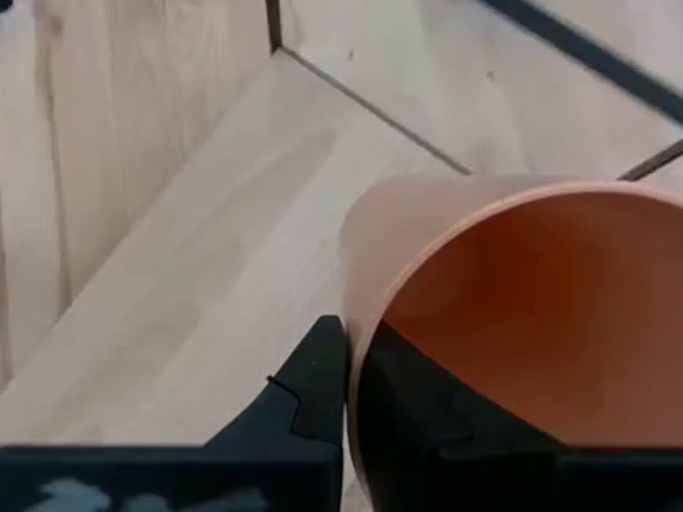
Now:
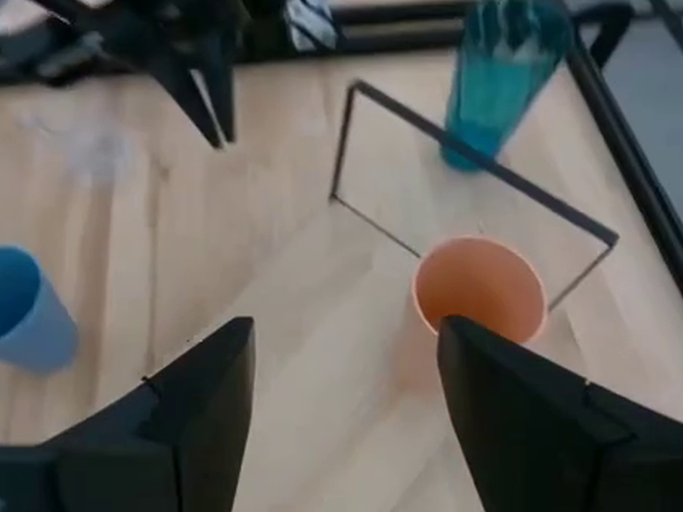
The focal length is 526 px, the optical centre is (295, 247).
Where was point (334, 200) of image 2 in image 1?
[278, 50]
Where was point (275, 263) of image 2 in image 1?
[201, 152]
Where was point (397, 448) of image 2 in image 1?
hidden
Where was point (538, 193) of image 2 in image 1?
[577, 47]
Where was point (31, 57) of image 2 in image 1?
moved
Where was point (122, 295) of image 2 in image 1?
[21, 202]
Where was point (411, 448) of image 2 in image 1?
hidden
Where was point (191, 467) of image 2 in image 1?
on the gripper
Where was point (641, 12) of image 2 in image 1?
out of view
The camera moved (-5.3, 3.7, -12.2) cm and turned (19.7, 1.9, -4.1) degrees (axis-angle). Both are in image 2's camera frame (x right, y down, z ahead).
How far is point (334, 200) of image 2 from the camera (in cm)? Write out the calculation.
Match in image 1: (278, 50)
Lens distortion: small
Corrected for the turn = (278, 50) rotated by (-19.7, -1.9, 4.1) degrees = (269, 238)
Disparity in x = 269 - 334 = -65 px
Pixels from centre = 269 - 295 = -26 px
Depth = (focal length · move right - pixels from centre · move ahead) / disparity = (526 · (-5.3) - (-26) · (-12.2)) / (-65) = (-2787.8 - 317.2) / (-65) = -3105 / (-65) = 47.8 cm
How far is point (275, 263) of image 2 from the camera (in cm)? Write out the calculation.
Match in image 1: (201, 152)
Lens distortion: small
Corrected for the turn = (201, 152) rotated by (-19.7, -1.9, 4.1) degrees = (184, 327)
Disparity in x = 184 - 275 = -91 px
Pixels from centre = 184 - 295 = -111 px
Depth = (focal length · move right - pixels from centre · move ahead) / disparity = (526 · (-5.3) - (-111) · (-12.2)) / (-91) = (-2787.8 - 1354.2) / (-91) = -4142 / (-91) = 45.5 cm
